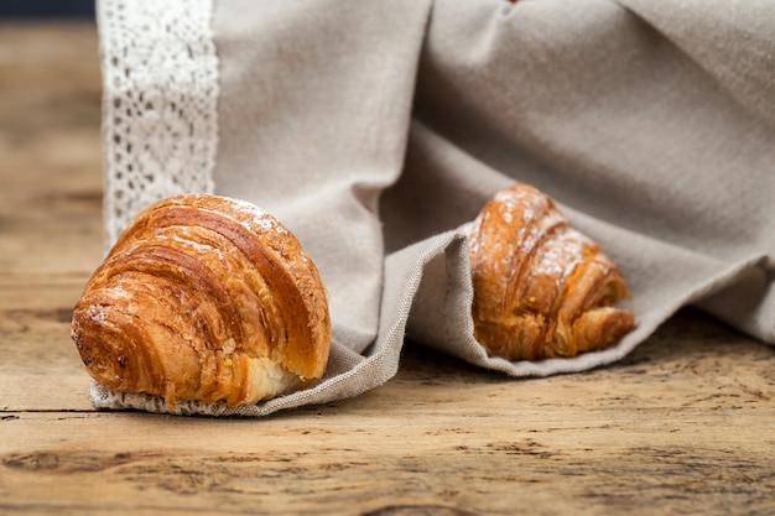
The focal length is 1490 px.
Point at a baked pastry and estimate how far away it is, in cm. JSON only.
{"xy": [203, 306], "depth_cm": 50.3}
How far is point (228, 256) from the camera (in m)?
0.51
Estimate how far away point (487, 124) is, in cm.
66.5
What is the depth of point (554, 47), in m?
0.64
